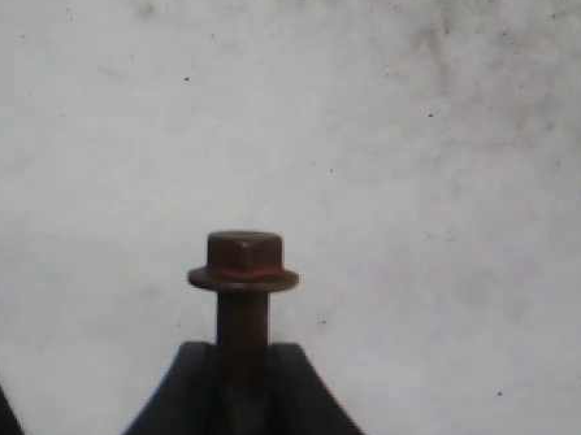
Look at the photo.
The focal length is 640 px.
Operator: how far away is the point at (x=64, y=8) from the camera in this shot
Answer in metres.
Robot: 0.265
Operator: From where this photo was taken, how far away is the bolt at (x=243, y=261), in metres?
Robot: 0.107
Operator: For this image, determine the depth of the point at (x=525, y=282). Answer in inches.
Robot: 11.5
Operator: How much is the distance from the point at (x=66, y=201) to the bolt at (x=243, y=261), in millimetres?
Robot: 175
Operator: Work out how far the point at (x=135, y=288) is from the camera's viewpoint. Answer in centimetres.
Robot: 26.2
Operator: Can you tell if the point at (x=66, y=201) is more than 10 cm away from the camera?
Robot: Yes
